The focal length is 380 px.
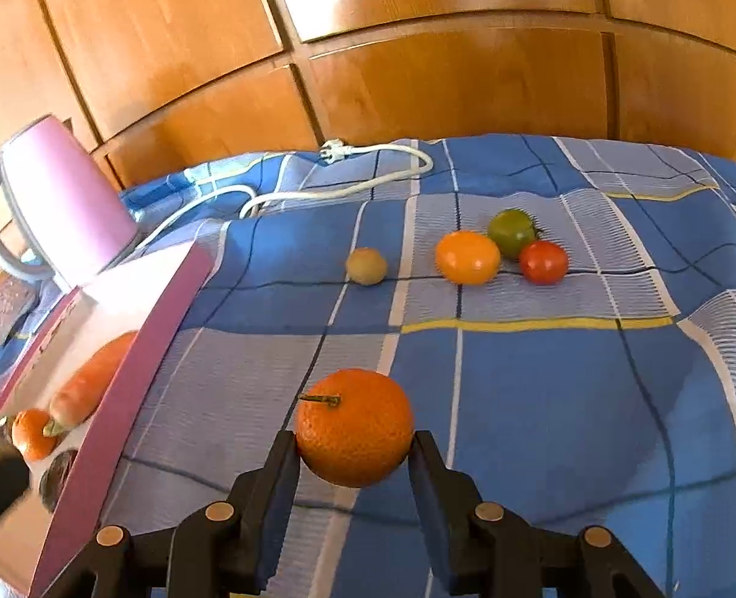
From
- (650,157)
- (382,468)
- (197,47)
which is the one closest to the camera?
(382,468)

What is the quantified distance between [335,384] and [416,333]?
98 mm

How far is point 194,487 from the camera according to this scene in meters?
0.151

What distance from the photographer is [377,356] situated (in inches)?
7.76

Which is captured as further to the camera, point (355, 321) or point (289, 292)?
point (289, 292)

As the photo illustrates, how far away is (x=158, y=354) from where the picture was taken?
0.227 meters

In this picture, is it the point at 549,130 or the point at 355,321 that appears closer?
the point at 355,321

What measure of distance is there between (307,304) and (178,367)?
9.8cm

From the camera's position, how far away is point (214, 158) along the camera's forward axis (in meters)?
0.503

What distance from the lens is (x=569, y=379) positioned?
0.511ft

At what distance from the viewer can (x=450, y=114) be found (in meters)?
0.420

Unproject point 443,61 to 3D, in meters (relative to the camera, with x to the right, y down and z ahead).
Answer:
(0.092, -0.286, 0.376)

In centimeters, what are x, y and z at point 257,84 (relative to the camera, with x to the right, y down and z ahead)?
(-14.1, -29.0, 42.4)

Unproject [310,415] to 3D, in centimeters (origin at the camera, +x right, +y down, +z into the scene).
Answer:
(-1.7, 3.5, 10.8)

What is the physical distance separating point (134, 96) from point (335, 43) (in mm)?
321

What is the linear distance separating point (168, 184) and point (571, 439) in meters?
0.594

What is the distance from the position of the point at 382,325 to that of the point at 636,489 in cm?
15.8

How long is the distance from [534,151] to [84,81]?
2.216 feet

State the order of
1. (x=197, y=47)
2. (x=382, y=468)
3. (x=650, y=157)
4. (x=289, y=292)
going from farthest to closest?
(x=197, y=47), (x=650, y=157), (x=289, y=292), (x=382, y=468)

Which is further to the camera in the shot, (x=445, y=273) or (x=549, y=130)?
(x=549, y=130)

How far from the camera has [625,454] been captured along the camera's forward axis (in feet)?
0.377

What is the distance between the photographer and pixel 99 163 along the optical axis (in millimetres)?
516

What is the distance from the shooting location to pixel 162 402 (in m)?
0.201
